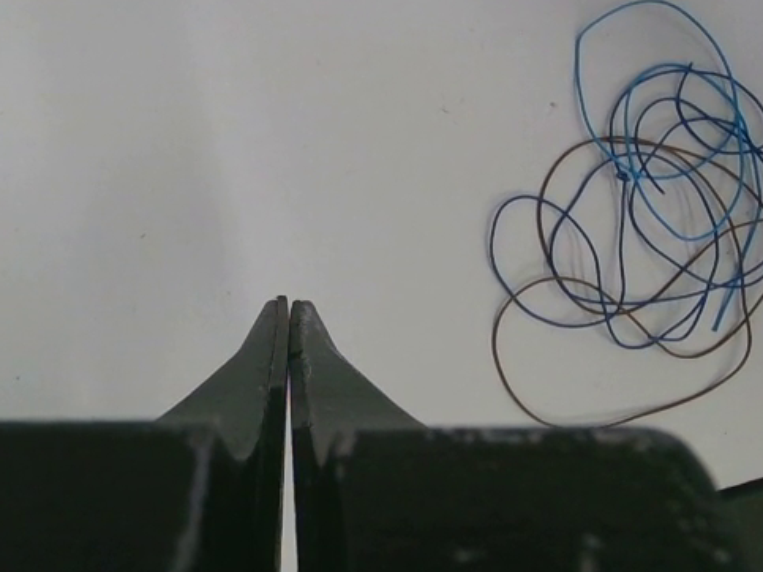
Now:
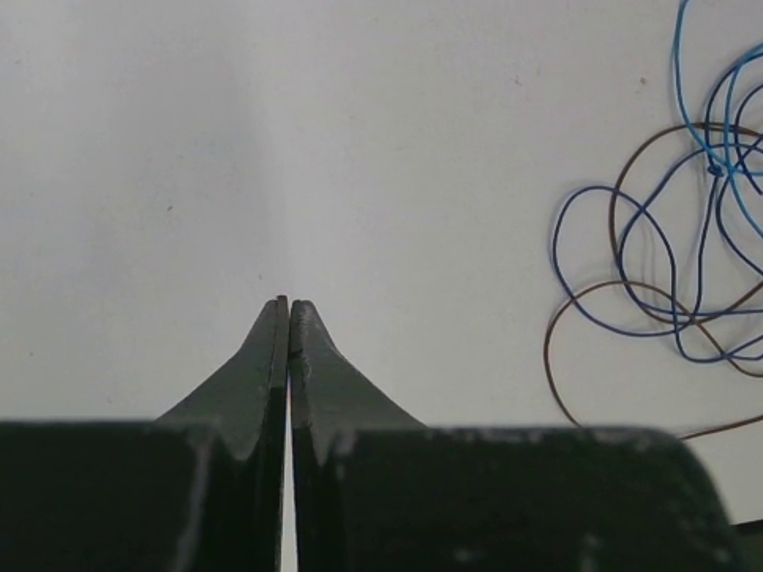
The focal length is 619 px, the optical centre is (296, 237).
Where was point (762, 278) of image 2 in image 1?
[677, 269]
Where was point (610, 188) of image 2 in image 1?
[535, 197]
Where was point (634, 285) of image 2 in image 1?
[565, 280]
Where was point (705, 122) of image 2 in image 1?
[609, 136]
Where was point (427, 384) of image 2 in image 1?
[388, 384]
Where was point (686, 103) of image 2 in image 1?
[591, 121]
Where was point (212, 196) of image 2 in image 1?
[181, 222]
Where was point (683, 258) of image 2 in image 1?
[605, 255]
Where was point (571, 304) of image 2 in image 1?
[511, 301]
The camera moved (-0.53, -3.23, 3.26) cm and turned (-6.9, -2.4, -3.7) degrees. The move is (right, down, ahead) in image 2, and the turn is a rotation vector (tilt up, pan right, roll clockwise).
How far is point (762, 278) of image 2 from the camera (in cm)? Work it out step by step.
Match in image 1: (677, 269)
Lens distortion: small
Without the rotation = (677, 269) rotated by (6.9, 2.4, 3.7) degrees = (713, 220)
Shift in y = 220 - 278 = -58 px
Pixels from centre = 220 - 237 = -17 px
Depth = (focal length × move down - pixels from centre × move ahead) / shift = (619 × (-3.23) - (-17) × 3.26) / (-58) = (-1999.37 - (-55.42)) / (-58) = -1943.95 / (-58) = 33.5 cm
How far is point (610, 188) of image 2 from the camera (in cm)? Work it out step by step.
Match in image 1: (535, 197)
Lens distortion: small
Without the rotation = (535, 197) rotated by (6.9, 2.4, 3.7) degrees = (573, 137)
Shift in y = 137 - 188 = -51 px
Pixels from centre = 137 - 237 = -100 px
Depth = (focal length × move down - pixels from centre × move ahead) / shift = (619 × (-3.23) - (-100) × 3.26) / (-51) = (-1999.37 - (-326)) / (-51) = -1673.37 / (-51) = 32.8 cm
